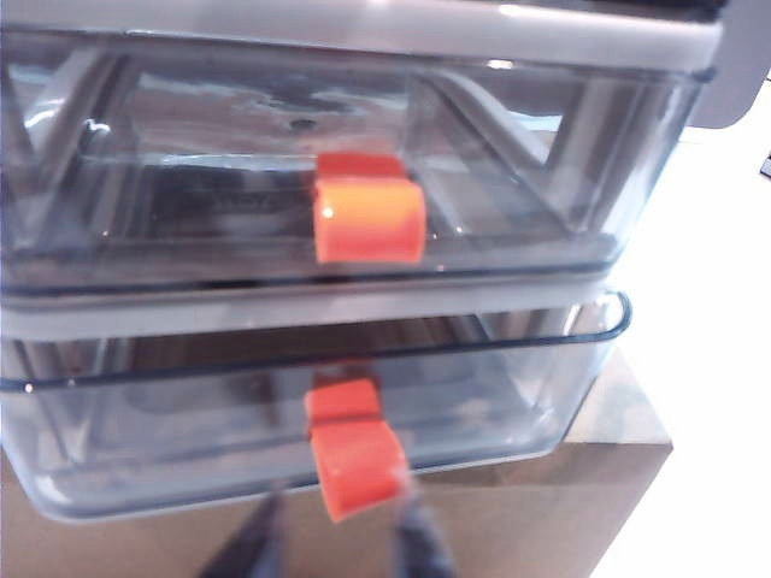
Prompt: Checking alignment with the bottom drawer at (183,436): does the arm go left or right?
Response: left

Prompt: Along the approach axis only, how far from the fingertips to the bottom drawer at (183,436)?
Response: about 2cm

